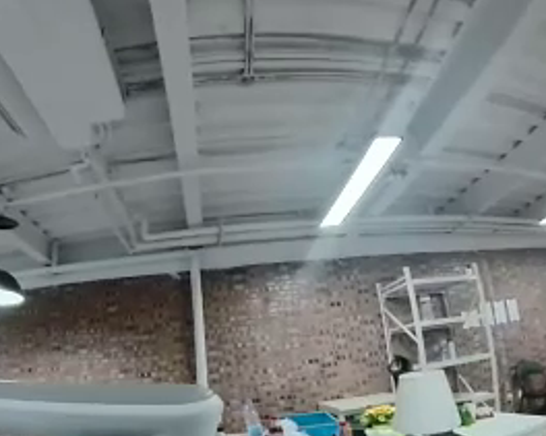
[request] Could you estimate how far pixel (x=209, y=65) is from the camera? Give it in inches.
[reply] About 79.0 inches from the camera.
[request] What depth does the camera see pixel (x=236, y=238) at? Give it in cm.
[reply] 355.8 centimetres, roughly.
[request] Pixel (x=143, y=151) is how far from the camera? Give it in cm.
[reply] The camera is 251.7 centimetres from pixel (x=143, y=151).
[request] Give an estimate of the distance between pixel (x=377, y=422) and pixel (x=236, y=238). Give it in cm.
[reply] I'd say 243.6 centimetres.
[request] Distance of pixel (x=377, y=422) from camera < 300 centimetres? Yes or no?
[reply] Yes
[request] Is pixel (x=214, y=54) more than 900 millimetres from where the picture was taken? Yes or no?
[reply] Yes
